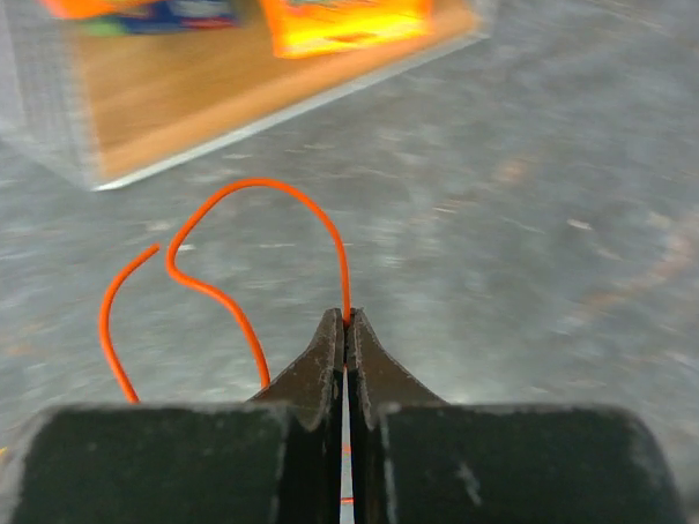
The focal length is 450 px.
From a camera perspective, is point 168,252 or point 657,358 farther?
point 168,252

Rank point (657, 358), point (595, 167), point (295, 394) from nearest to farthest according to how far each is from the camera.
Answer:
point (295, 394), point (657, 358), point (595, 167)

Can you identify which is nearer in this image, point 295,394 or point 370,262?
point 295,394

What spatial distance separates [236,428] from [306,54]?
1.095ft

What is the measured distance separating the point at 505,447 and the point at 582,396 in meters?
0.271

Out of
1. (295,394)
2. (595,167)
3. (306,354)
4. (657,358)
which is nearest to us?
(295,394)

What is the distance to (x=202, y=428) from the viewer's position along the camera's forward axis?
0.108 feet

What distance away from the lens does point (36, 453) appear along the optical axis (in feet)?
0.105

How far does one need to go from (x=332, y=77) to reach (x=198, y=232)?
145mm

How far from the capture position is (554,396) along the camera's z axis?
26.4 centimetres

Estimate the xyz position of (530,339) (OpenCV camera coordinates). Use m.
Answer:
(0.111, 0.047, 0.273)

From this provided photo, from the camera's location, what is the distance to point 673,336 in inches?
10.39

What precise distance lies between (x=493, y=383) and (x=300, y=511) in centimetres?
24.8

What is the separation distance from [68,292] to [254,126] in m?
0.177

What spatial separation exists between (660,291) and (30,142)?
0.459 meters

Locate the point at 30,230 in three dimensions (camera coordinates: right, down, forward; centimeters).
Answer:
(-23.7, -2.4, 33.3)

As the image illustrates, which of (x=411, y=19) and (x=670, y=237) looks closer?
(x=670, y=237)

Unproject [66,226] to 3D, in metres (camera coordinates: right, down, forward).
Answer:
(-0.208, -0.026, 0.330)

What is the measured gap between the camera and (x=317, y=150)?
319mm

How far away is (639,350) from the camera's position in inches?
10.41

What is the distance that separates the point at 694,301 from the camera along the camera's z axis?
0.267 meters

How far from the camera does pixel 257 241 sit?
309mm

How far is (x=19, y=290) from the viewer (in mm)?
323
